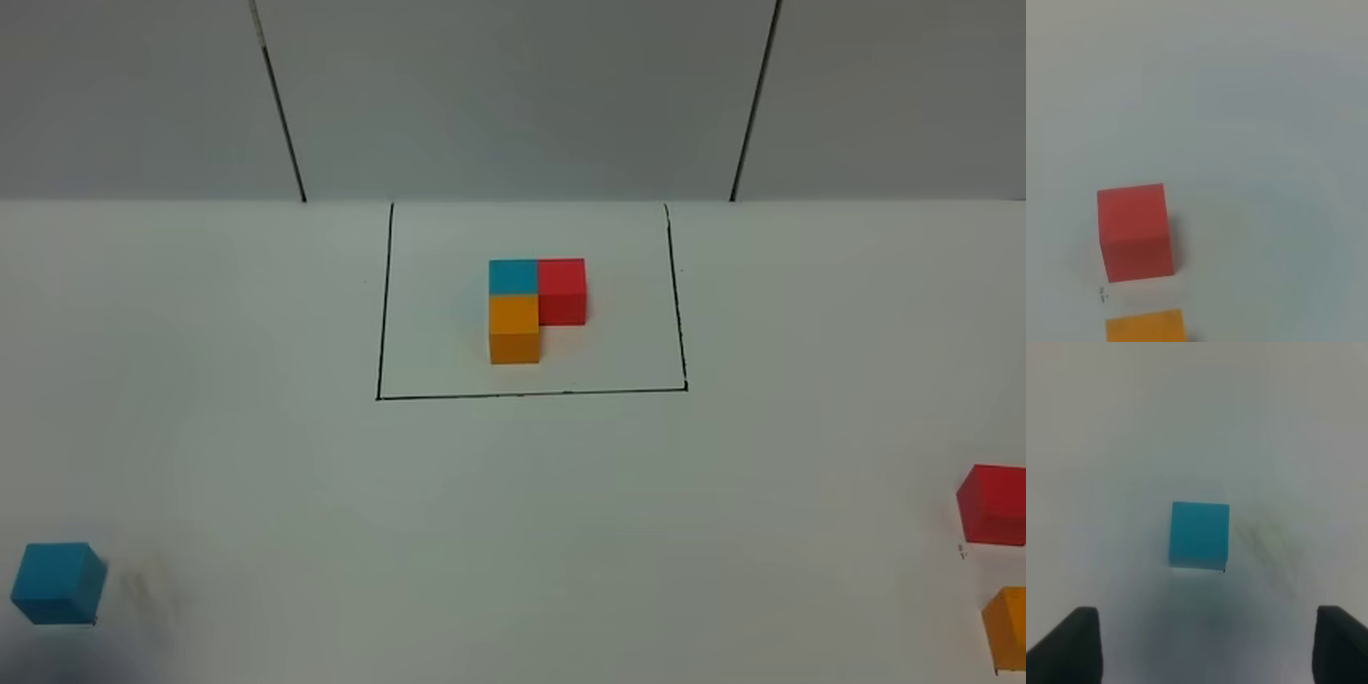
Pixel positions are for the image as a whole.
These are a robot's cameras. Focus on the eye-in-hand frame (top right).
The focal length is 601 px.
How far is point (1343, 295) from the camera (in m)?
0.41
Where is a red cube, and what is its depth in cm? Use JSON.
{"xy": [1136, 231], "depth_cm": 39.6}
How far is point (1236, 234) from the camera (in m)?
0.45
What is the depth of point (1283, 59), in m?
0.58
